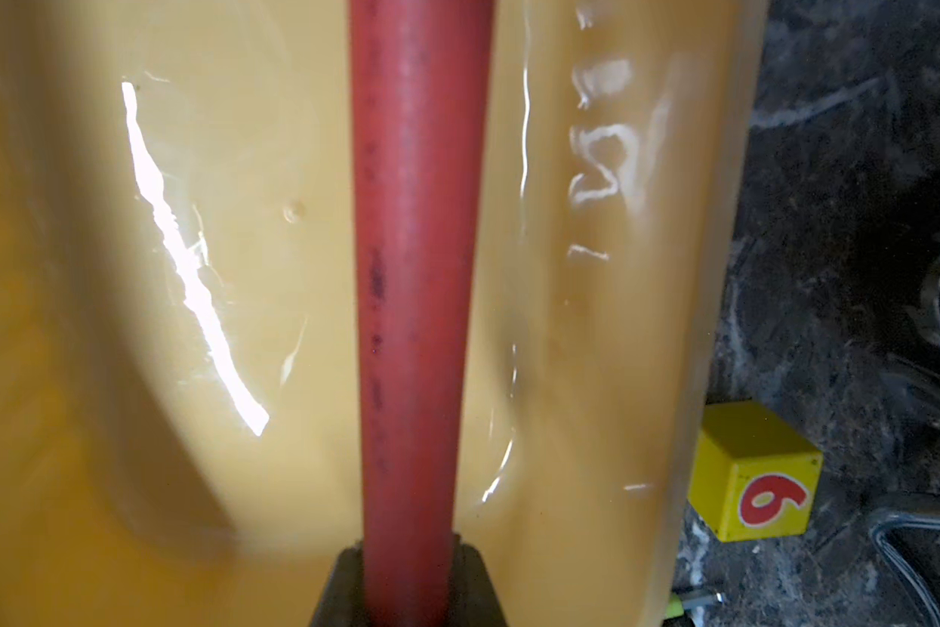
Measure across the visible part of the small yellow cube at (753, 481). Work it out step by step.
Actual size: about 3.9 cm
Edge pixels: (742, 541), (768, 410)
Size in the image = sqrt((768 - 742)^2 + (541 - 410)^2) = 134 px
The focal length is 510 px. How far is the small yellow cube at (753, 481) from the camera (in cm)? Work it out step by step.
Distance from the camera = focal length * actual size / size in the image = 510 * 3.9 / 134 = 14.8 cm
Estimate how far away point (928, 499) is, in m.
0.184
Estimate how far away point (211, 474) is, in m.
0.165
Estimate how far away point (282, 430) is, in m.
0.161
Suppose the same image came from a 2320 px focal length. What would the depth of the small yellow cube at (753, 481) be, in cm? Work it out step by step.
Distance from the camera = focal length * actual size / size in the image = 2320 * 3.9 / 134 = 67.5 cm
